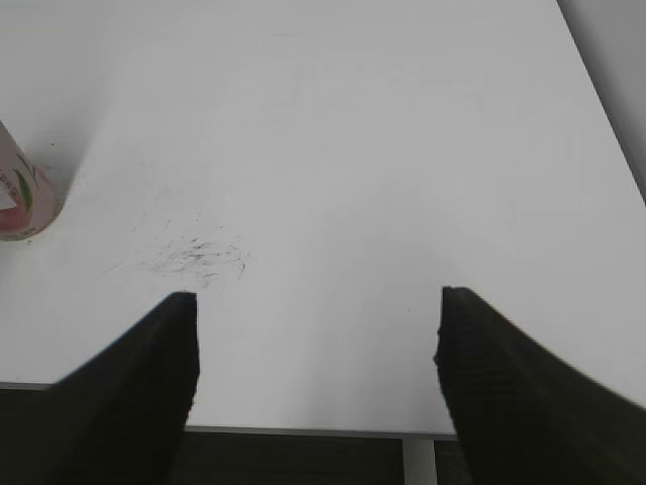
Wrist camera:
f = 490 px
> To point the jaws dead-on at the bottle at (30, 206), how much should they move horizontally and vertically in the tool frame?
22.7 cm left / 7.9 cm down
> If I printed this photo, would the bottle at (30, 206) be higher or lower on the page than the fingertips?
higher
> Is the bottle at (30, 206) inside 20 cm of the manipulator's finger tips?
nope
